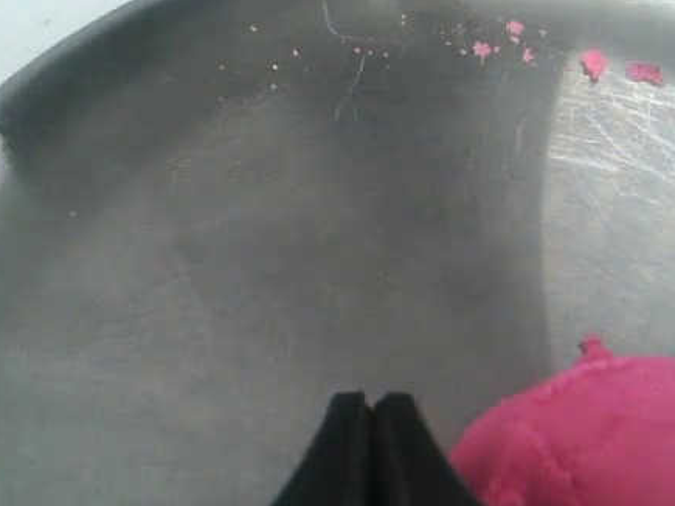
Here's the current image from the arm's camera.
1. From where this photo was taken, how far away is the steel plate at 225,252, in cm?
That's 15.9 centimeters.
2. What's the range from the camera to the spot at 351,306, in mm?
It's roughly 155 millimeters from the lens.
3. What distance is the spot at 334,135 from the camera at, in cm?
I'd say 17.6 centimeters.
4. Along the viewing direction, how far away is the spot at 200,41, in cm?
Around 17.7 centimeters.
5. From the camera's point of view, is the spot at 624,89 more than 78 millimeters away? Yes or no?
Yes.
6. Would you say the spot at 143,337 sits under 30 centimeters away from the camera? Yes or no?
Yes.
